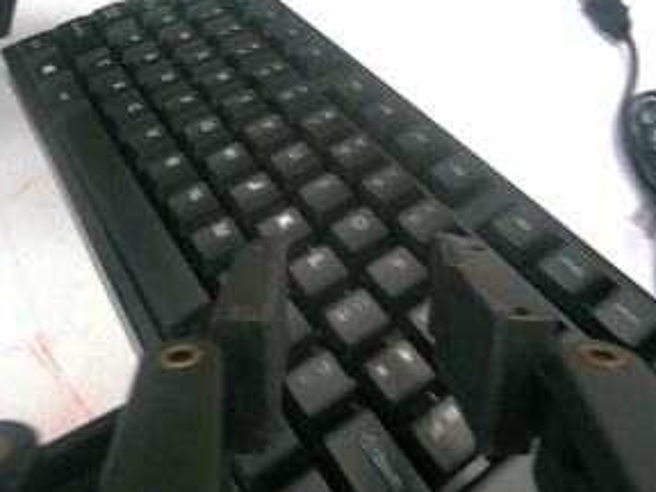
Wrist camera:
Out of the loose USB plug at (607, 1) and the black keyboard at (210, 121), which is closer in? Answer: The black keyboard sits closer.
Depth reading at the spot at (347, 411)? Answer: Roughly 4.9 inches from the viewpoint.
For this image, determine the depth of the spot at (488, 376). Answer: Depth: 2.9 inches.
Distance of the spot at (474, 488) from camera < 7 inches? Answer: Yes.
distance from the loose USB plug at (607, 1) to the black keyboard at (210, 121)? Answer: The distance is about 8.4 inches.
The spot at (404, 176) or the spot at (609, 192): which one is farther away from the camera? Answer: The more distant is the spot at (609, 192).
I'd like the distance from the camera to the spot at (593, 269). Answer: Somewhere near 5.7 inches.
